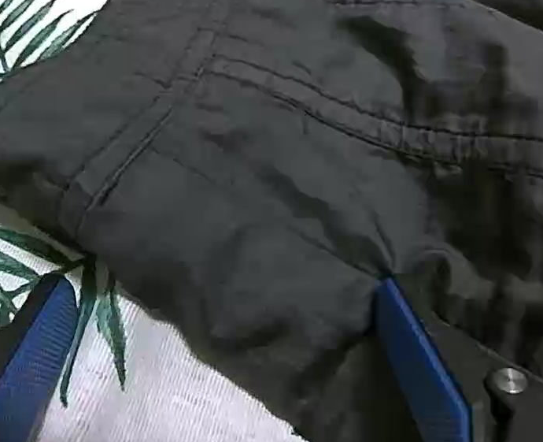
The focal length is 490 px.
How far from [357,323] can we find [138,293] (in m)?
0.048

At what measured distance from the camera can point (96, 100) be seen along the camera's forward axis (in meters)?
0.106

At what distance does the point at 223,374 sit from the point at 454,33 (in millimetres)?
102

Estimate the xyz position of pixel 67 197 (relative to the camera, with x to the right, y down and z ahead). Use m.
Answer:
(-0.043, -0.004, 0.097)

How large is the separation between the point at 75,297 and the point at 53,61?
0.059 m

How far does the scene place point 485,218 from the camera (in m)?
0.108

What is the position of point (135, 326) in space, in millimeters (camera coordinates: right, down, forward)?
(-30, 24, 105)

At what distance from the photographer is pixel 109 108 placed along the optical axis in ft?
0.346

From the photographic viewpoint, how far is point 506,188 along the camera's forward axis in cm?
10.4

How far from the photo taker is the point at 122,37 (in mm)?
117

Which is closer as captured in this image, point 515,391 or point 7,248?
point 515,391

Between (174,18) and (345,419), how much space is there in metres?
0.109

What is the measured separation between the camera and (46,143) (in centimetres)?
9.8

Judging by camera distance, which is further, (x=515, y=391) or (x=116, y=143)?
(x=116, y=143)

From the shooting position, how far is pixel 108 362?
10.0 centimetres

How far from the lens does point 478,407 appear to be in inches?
2.80

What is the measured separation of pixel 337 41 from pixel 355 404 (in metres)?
0.090

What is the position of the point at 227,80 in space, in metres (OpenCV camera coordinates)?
(-0.010, -0.034, 0.113)

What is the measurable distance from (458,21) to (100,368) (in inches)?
4.88

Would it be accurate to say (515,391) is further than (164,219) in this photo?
No

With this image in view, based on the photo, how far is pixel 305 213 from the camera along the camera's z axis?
0.351 ft
